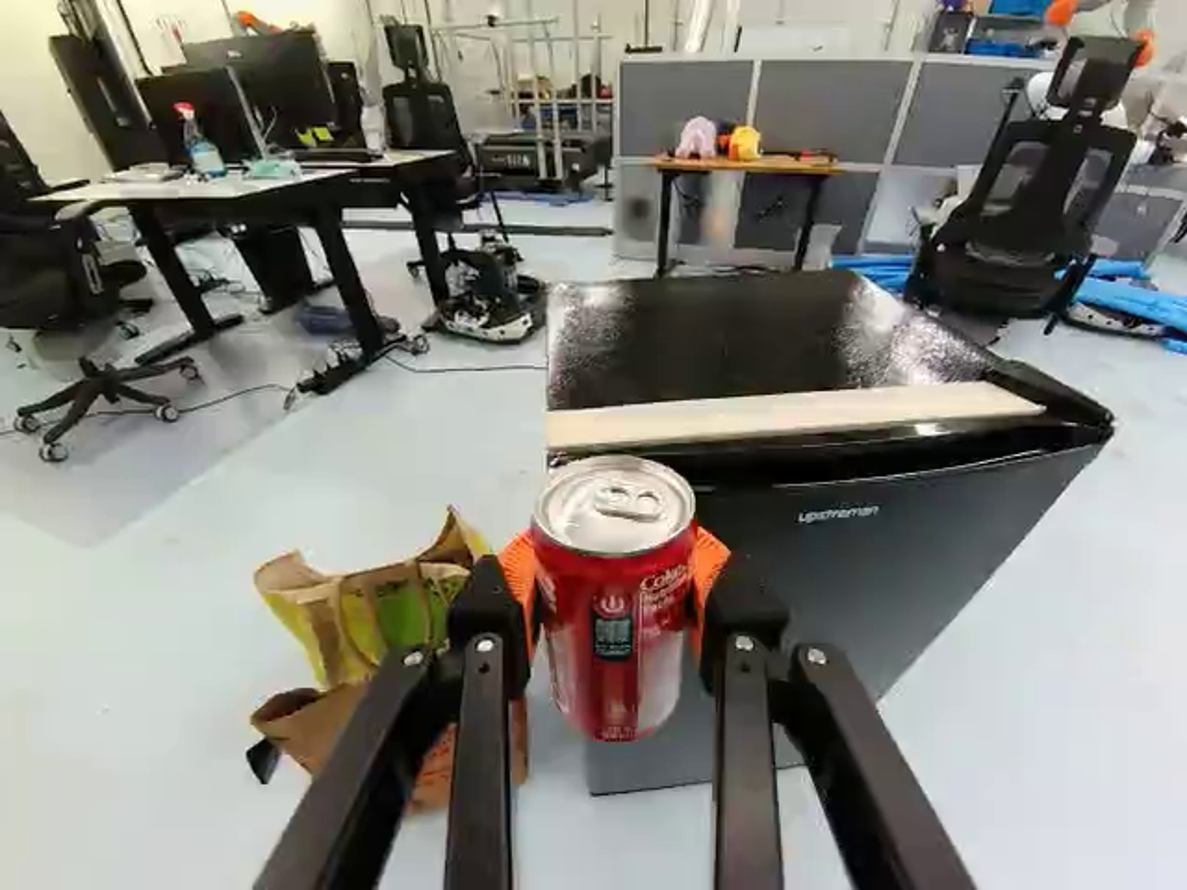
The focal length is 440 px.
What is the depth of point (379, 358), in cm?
217.7
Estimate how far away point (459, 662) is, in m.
0.126
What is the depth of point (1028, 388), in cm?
39.0
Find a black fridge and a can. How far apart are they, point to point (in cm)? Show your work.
Black fridge: at (876, 529), depth ~ 39.7 cm
Can: at (612, 520), depth ~ 15.2 cm
Offset across the image ~ 23.9 cm
Depth offset = 39.7 - 15.2 = 24.5 cm
Distance = sqrt(offset across the image**2 + depth offset**2) = sqrt(23.9**2 + 24.5**2) = 34.2 cm
